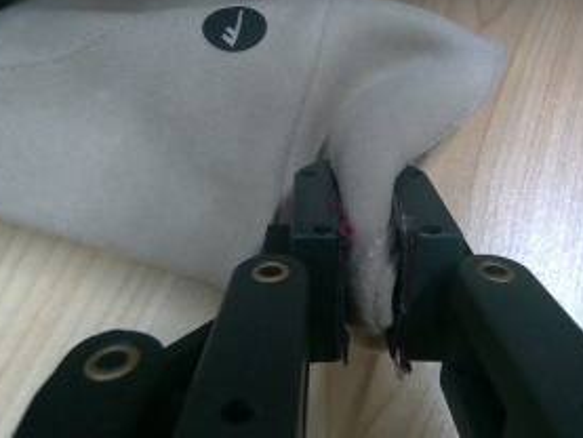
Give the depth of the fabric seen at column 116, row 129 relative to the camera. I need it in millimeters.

116 mm

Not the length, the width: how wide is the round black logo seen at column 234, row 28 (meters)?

0.018 m

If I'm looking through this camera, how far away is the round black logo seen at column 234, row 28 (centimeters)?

12.7 cm

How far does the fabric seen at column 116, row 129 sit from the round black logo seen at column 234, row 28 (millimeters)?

42 mm

